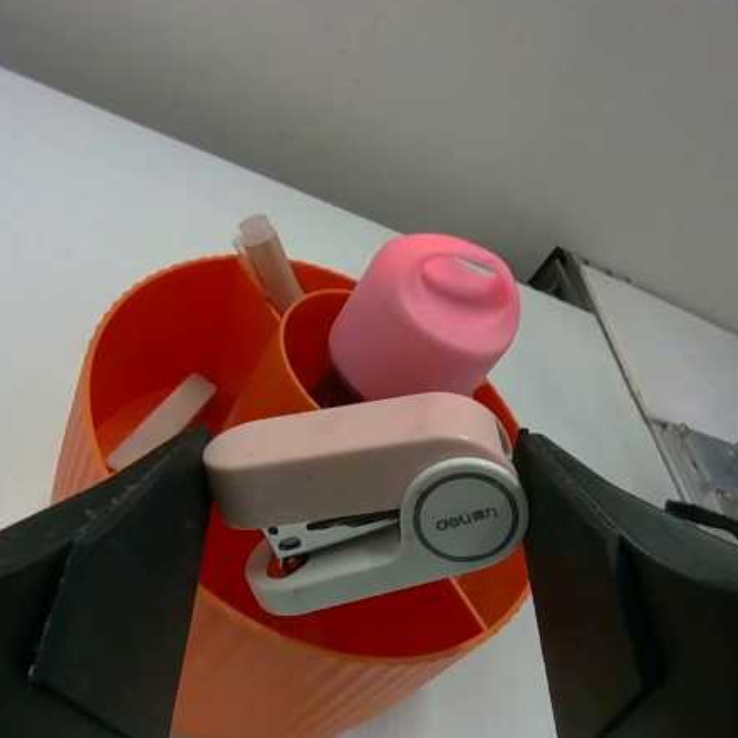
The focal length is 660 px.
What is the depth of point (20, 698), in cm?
7.2
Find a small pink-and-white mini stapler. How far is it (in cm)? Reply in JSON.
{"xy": [393, 493], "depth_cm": 12.9}
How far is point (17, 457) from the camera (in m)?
0.24
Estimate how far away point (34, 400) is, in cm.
26.0
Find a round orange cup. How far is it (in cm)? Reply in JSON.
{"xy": [270, 681], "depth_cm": 15.5}
